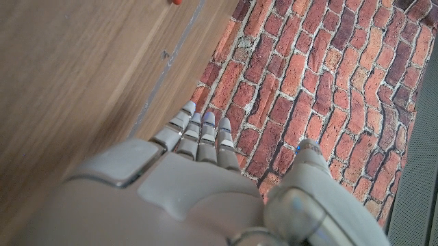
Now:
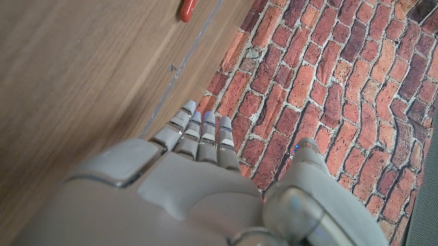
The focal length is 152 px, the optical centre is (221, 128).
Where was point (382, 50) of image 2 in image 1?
[370, 37]
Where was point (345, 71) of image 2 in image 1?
[335, 59]
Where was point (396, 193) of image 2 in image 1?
[383, 174]
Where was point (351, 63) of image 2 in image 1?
[341, 52]
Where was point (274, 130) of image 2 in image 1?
[267, 119]
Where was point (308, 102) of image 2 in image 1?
[301, 90]
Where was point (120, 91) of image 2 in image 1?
[112, 76]
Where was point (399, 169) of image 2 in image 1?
[385, 151]
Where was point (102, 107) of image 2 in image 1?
[95, 93]
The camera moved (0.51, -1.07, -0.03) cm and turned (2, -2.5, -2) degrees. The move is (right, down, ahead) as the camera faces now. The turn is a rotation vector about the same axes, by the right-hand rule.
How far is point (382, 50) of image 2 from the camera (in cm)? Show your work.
In image 1: (370, 37)
Lens distortion: small, but non-square pixels can throw off triangulation
Depth by eye ≈ 61.4 cm
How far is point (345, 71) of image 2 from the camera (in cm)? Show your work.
In image 1: (335, 59)
Lens distortion: small, but non-square pixels can throw off triangulation
Depth by eye ≈ 59.3 cm
